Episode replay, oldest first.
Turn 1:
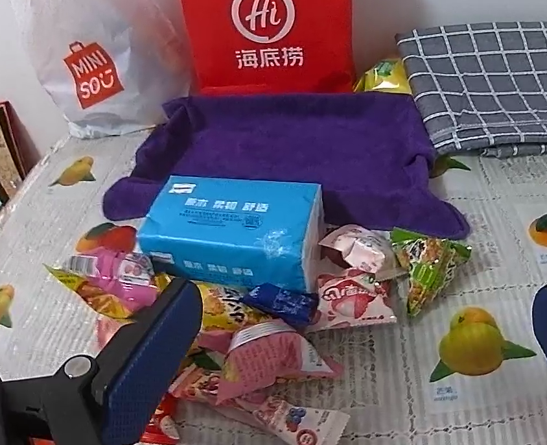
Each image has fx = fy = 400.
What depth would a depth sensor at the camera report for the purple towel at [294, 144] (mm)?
498
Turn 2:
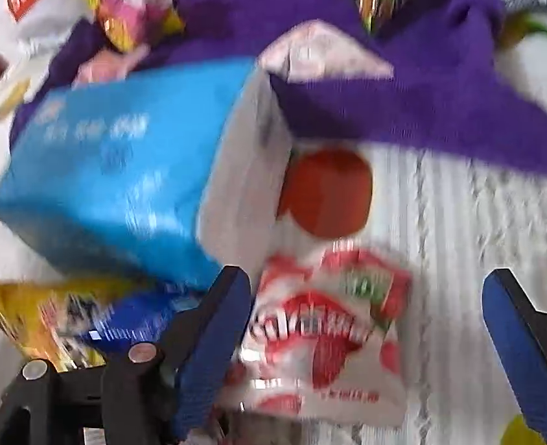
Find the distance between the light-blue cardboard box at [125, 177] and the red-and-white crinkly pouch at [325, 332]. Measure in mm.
92
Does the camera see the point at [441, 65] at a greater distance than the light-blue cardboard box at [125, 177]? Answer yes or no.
yes
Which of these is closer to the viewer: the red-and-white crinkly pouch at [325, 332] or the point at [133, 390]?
point at [133, 390]
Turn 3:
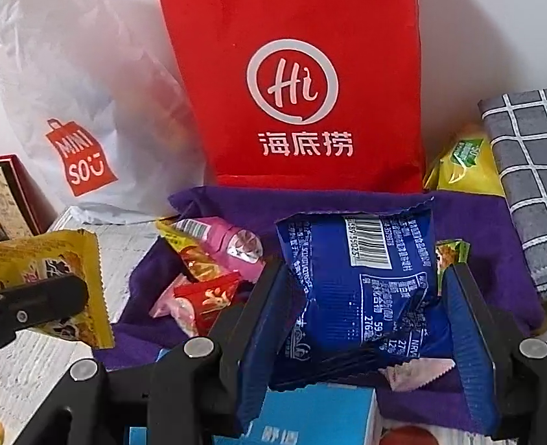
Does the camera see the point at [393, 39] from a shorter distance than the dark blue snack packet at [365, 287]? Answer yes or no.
no
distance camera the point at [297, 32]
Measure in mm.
301
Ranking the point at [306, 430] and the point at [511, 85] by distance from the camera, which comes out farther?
point at [511, 85]
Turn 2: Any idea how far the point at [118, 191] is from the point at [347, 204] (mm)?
99
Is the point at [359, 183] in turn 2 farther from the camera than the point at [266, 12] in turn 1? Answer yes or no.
no
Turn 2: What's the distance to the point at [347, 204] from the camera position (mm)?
178
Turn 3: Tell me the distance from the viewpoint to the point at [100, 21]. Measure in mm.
351
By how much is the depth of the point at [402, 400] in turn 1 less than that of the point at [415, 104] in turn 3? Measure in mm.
65
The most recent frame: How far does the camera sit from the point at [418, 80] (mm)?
306
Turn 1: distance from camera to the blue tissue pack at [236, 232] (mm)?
326
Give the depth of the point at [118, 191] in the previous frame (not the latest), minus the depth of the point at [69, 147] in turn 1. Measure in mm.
-454
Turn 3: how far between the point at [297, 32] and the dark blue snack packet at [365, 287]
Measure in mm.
260
